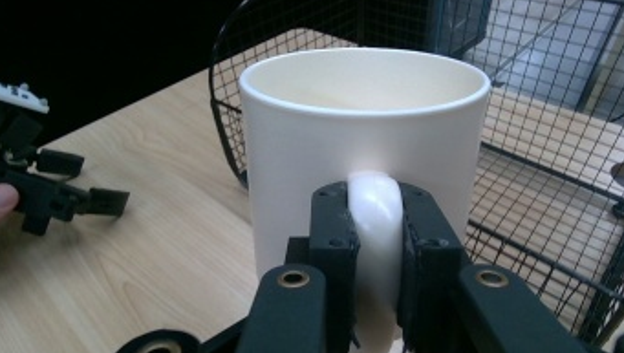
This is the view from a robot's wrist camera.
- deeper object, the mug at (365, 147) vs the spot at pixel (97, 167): the spot at pixel (97, 167)
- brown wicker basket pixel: not in view
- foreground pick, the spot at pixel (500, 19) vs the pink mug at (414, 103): not in the image
